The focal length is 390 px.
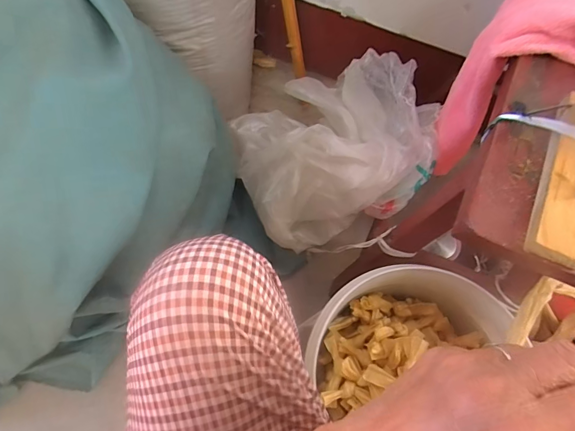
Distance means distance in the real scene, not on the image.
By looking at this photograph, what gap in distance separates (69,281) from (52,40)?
0.741 ft

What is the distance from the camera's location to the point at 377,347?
495mm

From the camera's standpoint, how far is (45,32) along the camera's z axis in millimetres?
341

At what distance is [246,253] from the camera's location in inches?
11.66

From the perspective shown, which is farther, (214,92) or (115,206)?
(214,92)

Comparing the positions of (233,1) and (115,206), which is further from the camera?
(233,1)

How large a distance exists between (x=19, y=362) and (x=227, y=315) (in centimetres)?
33.4

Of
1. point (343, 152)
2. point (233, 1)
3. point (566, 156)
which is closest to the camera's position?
point (566, 156)

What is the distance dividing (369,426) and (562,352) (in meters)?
0.095

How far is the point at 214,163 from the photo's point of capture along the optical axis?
588mm

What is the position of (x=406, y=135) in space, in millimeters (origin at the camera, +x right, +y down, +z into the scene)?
(182, -123, 593)

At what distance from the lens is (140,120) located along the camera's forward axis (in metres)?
0.379

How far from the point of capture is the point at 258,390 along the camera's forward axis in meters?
0.282

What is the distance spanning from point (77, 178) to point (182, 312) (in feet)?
0.620

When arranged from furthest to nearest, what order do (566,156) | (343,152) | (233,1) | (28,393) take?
(28,393), (233,1), (343,152), (566,156)

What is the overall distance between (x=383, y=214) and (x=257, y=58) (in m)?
0.547

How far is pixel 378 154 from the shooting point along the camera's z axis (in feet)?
1.668

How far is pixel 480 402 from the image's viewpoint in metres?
0.160

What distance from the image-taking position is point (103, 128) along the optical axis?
36.4 cm

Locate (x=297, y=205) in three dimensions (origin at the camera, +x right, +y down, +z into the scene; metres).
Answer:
(0.015, -0.015, 0.590)

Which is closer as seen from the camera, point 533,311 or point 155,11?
point 533,311

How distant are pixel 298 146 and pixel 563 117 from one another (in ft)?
1.058

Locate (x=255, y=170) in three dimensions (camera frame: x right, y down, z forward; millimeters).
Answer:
(-56, -79, 670)
